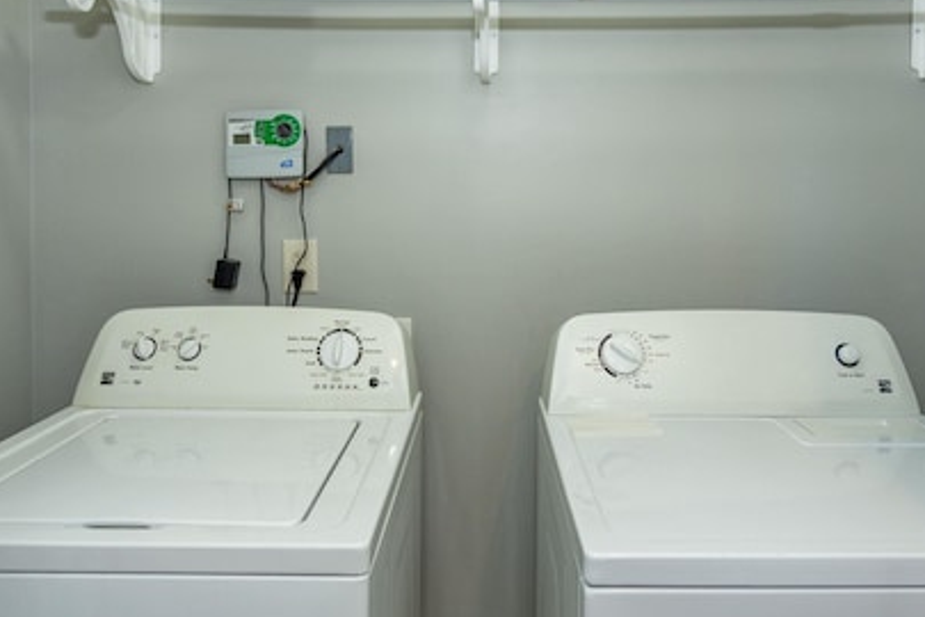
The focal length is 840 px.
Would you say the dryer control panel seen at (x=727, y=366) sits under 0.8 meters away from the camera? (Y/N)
N
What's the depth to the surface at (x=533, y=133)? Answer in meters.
roughly 1.78 meters
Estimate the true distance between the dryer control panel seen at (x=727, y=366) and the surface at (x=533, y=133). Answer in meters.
roughly 0.62 meters
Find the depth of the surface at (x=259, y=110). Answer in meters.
roughly 1.77 meters
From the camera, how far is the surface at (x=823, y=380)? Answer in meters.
roughly 1.56 meters
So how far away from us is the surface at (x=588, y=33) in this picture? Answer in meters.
roughly 1.77 meters
